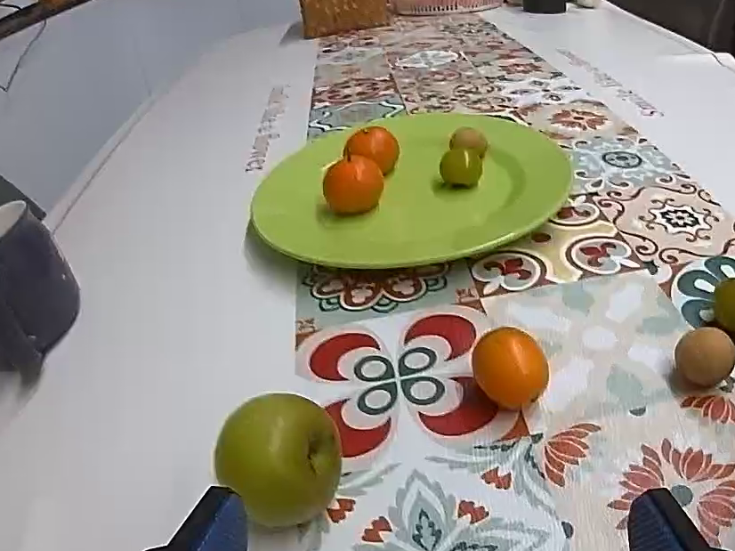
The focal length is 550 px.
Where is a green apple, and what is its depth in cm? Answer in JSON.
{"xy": [278, 446], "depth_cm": 17.9}
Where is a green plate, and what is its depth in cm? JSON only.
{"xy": [507, 214], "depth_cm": 32.5}
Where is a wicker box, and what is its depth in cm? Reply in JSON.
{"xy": [344, 4], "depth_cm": 82.8}
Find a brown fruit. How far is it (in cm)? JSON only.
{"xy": [705, 357], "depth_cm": 22.0}
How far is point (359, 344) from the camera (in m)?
0.274
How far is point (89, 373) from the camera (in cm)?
27.8
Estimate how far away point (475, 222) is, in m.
0.331
